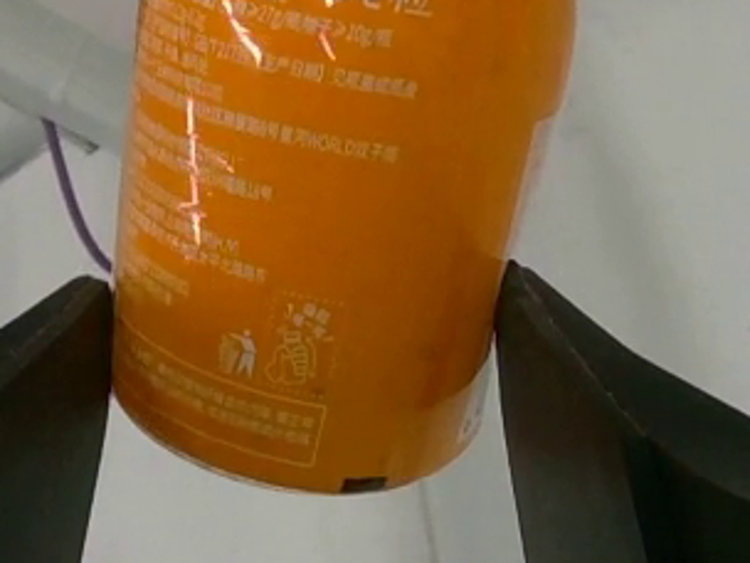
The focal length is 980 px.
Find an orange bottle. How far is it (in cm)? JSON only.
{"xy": [354, 23], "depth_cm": 11.5}
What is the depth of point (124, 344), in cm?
14.0
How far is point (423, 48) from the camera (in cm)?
11.5
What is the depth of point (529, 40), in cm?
12.2
